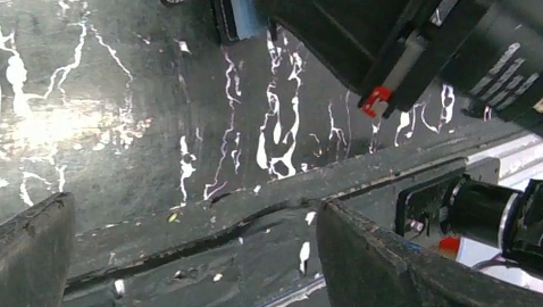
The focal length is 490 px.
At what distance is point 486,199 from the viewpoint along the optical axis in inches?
20.42

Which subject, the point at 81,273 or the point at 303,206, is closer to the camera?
the point at 81,273

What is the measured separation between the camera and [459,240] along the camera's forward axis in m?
0.56

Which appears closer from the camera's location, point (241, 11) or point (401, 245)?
point (401, 245)

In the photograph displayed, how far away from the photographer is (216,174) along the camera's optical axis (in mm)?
319

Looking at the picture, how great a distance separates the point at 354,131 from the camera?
0.42 meters

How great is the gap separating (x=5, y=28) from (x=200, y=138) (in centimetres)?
13.1

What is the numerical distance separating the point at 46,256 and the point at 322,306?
0.35 meters

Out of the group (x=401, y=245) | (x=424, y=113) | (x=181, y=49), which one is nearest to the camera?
(x=401, y=245)

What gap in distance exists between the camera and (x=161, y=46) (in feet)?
0.89

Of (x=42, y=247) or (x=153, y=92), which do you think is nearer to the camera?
(x=42, y=247)

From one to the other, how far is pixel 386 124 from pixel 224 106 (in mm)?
188

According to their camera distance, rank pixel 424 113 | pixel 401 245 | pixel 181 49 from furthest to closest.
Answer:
pixel 424 113, pixel 181 49, pixel 401 245

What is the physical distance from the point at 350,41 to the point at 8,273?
0.651 ft

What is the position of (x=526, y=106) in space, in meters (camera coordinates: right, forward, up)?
(0.105, 0.221, 0.020)

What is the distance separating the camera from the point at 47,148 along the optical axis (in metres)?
0.23

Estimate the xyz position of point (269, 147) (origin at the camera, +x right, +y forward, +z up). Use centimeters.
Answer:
(-0.2, 34.9, 0.4)

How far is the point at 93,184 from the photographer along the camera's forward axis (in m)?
0.26

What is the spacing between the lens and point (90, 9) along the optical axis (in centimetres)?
23.7

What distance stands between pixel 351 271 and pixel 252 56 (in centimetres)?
22.3

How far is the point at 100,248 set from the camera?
0.891ft

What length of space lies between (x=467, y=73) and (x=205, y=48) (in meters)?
0.14

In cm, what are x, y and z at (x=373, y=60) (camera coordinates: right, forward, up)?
(4.8, 24.5, 4.5)
